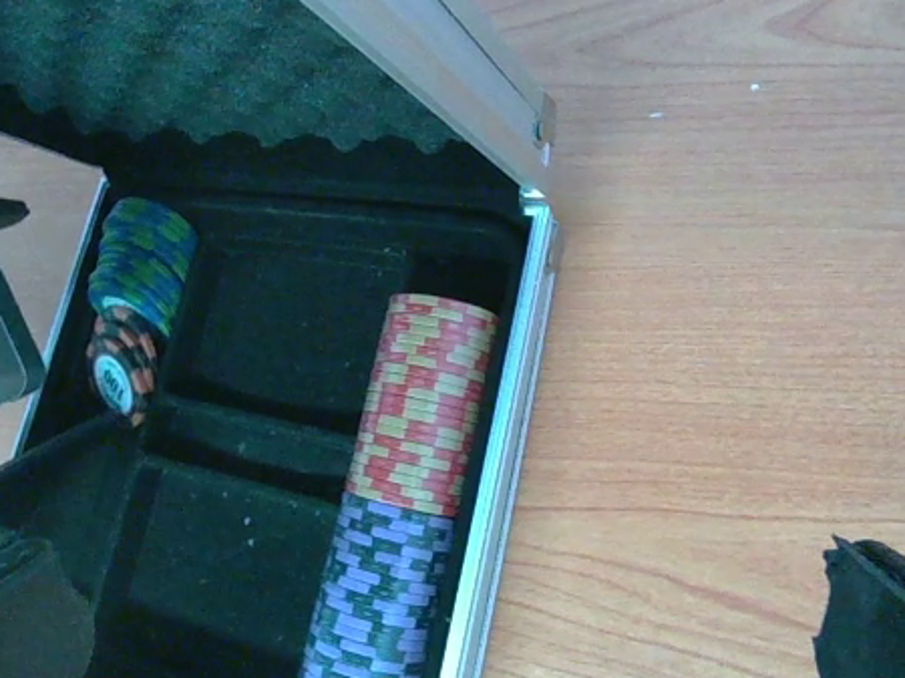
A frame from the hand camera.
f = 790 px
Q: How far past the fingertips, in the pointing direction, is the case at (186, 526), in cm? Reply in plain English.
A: Moving straight along its axis, the tool tip reaches the level of the case at (186, 526) after 17.2 centimeters.
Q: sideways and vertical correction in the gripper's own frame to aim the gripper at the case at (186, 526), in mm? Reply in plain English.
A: Aligning the claw with the case at (186, 526) in the gripper's frame takes 106 millimeters left and 144 millimeters down.
